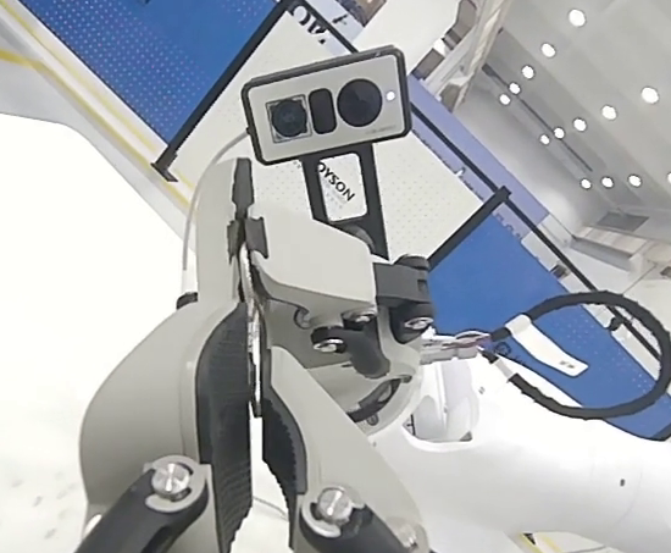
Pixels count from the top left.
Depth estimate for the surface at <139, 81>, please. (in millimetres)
3253 mm
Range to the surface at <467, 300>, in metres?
3.221 m
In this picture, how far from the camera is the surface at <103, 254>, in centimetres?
52.3 cm
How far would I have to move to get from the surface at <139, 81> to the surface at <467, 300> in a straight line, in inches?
84.6 in
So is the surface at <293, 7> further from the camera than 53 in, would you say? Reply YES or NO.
YES
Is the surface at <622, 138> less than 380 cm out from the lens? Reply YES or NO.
NO
